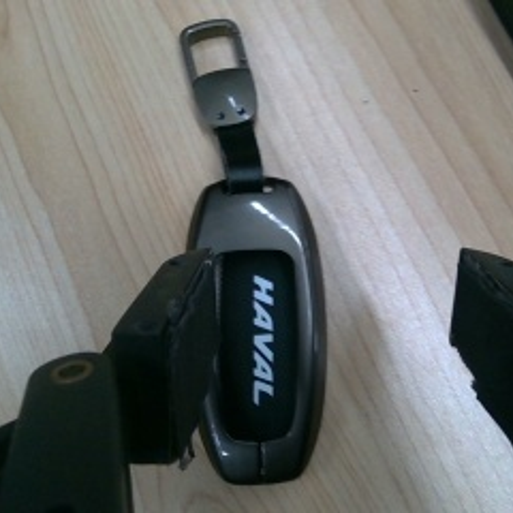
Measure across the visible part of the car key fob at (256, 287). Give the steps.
Physical span ≈ 14.2 cm
Edge pixels: (240, 42), (270, 481)
Apparent span = sqrt((270 - 240)^2 + (481 - 42)^2) = 440 px
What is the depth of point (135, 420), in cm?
6.9
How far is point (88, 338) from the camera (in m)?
0.15
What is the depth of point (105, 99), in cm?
16.2
